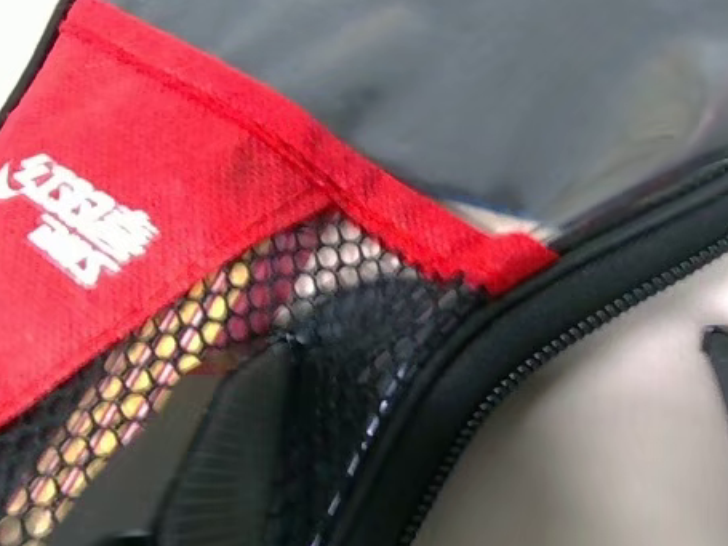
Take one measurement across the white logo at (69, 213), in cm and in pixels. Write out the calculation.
Physical size ~ 1.4 cm
Opposite edges: (40, 249), (92, 186)
Size in the image = sqrt((92 - 40)**2 + (249 - 186)**2) = 82 px
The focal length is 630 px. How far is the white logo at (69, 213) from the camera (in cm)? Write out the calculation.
Depth = focal length * physical size / size in the image = 630 * 1.4 / 82 = 10.8 cm
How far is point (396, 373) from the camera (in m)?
0.091
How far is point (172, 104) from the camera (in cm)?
11.7
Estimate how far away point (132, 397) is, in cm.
9.7
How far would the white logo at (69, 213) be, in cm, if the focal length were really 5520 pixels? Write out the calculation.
Depth = focal length * physical size / size in the image = 5520 * 1.4 / 82 = 94.2 cm
